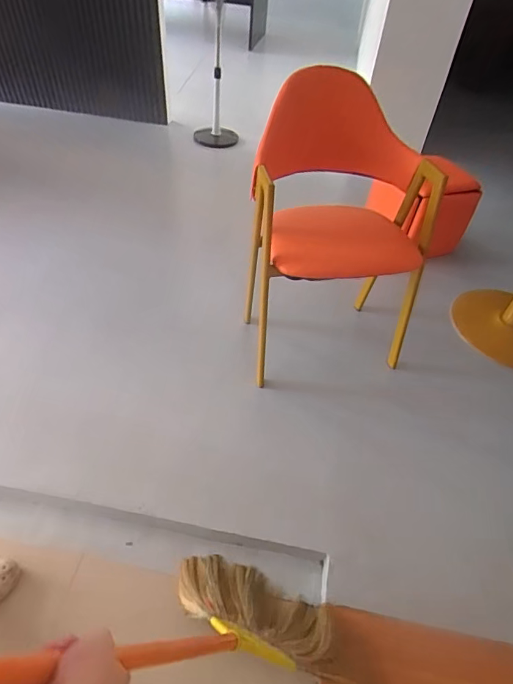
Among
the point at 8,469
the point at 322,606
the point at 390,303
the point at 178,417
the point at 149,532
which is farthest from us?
the point at 8,469

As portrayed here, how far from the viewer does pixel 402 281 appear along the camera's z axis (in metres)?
1.53

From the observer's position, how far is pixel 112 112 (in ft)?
8.09

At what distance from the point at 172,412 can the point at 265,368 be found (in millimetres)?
702

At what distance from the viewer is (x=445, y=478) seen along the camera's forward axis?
1251 millimetres

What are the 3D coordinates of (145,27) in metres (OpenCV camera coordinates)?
(-0.601, -1.707, 2.316)

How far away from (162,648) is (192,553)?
557 millimetres

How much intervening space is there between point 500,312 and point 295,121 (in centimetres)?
99.3

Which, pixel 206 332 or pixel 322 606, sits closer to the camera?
pixel 322 606

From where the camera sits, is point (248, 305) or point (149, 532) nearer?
point (149, 532)

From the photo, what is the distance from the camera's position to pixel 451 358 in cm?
143.6

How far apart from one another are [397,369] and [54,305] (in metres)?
1.69

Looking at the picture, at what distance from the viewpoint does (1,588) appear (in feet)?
3.08

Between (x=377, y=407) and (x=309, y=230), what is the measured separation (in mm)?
574

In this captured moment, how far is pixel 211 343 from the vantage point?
1.82m

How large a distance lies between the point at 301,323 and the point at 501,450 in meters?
0.75

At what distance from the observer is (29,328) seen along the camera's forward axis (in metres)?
2.15

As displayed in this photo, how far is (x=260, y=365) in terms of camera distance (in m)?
1.37

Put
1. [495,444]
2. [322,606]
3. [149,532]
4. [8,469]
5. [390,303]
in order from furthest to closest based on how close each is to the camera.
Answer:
[8,469], [390,303], [495,444], [149,532], [322,606]

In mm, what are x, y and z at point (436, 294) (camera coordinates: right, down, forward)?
(856, -225, 2033)

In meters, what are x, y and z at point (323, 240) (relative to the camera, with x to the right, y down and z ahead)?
(0.177, -0.266, 1.124)

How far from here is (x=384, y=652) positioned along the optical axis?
0.89m

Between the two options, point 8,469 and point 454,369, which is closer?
point 454,369
